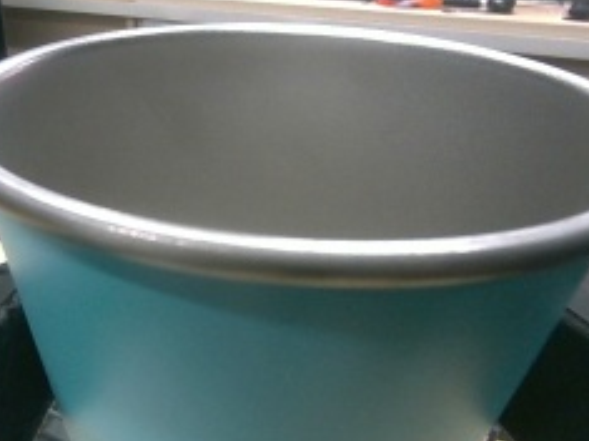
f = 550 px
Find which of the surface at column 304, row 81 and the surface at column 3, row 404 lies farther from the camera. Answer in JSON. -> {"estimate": "surface at column 304, row 81"}
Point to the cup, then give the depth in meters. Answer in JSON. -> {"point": [297, 359], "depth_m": 0.047}
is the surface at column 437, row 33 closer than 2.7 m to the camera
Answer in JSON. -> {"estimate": true}
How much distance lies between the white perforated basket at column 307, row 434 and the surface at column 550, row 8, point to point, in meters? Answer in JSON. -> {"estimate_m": null}
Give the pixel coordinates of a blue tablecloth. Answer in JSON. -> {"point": null}
